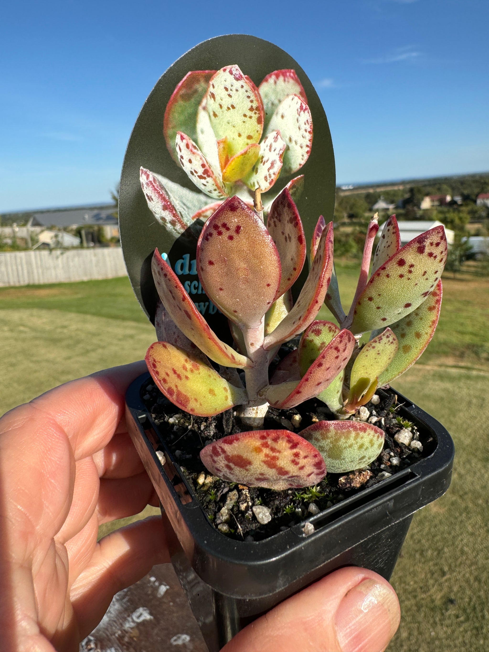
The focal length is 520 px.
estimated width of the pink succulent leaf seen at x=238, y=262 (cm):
2
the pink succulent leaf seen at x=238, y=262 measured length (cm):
3
